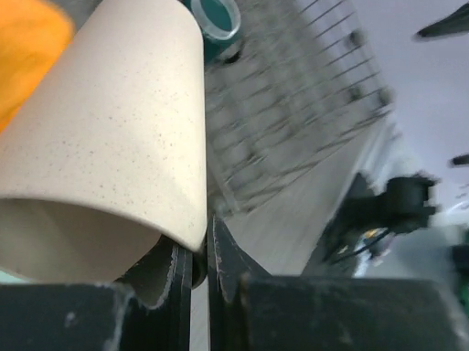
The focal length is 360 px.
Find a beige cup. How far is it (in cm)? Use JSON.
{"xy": [93, 173], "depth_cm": 9.6}
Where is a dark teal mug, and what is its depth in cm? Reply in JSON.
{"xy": [214, 8], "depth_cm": 43.9}
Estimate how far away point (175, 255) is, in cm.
9.6
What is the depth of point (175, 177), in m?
0.113
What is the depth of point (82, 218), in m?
0.164
